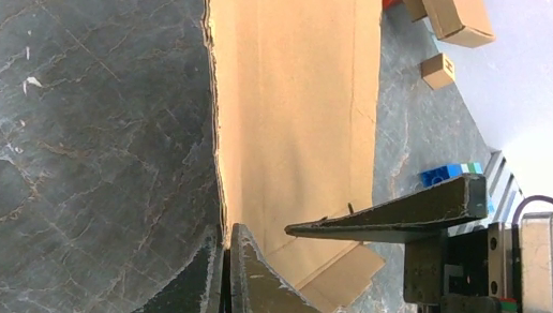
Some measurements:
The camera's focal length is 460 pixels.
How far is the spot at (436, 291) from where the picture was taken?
25.1 centimeters
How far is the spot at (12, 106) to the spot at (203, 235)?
13.7 centimeters
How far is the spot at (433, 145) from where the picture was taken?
59.6 centimeters
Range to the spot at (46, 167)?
23.9 centimeters
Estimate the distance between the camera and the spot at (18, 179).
22.6 centimeters
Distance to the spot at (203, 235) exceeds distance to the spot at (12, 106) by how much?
6.4 centimeters
